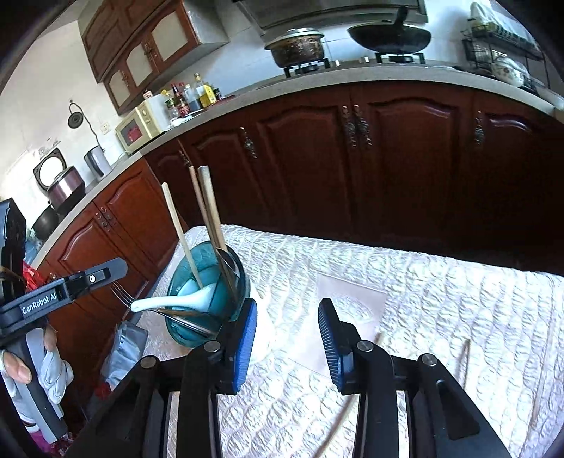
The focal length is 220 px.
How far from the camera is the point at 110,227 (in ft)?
3.02

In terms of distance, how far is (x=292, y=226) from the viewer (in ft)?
3.48

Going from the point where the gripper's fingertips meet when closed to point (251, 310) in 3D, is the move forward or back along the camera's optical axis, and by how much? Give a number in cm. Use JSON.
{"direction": "back", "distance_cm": 2.3}

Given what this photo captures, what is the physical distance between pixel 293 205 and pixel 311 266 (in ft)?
2.22

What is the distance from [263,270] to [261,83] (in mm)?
1188

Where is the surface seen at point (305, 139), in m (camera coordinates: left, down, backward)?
(-0.076, -0.390, -0.691)

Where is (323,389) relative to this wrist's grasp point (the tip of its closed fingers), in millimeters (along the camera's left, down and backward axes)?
(-47, 132, -95)

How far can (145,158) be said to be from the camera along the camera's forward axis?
1.04 meters

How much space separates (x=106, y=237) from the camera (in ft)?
2.97

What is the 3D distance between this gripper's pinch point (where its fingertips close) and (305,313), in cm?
18.3

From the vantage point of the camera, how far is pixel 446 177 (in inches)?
22.00

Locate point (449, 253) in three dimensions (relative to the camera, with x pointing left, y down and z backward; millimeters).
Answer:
(-747, 10, -774)

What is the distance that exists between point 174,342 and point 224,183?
2.737 feet

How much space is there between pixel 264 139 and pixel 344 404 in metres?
0.82

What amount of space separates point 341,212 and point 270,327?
0.70 meters

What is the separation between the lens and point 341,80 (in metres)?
0.47

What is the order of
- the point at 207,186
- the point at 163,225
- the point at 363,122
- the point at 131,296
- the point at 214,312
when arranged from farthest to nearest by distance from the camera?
1. the point at 163,225
2. the point at 131,296
3. the point at 363,122
4. the point at 214,312
5. the point at 207,186

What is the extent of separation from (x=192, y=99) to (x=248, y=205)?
2.503 ft

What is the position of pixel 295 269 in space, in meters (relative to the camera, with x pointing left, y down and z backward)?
(-0.017, 0.028, -0.327)

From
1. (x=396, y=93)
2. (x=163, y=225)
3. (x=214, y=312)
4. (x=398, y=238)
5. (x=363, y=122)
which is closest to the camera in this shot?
(x=214, y=312)

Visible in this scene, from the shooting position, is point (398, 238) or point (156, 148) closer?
point (398, 238)

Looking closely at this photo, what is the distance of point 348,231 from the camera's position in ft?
3.11

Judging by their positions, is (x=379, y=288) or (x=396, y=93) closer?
(x=379, y=288)

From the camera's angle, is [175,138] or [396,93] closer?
[396,93]

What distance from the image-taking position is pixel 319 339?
271mm

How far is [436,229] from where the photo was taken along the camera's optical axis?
730 mm

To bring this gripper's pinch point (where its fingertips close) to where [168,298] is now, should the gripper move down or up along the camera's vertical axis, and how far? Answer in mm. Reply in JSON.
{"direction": "down", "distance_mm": 22}
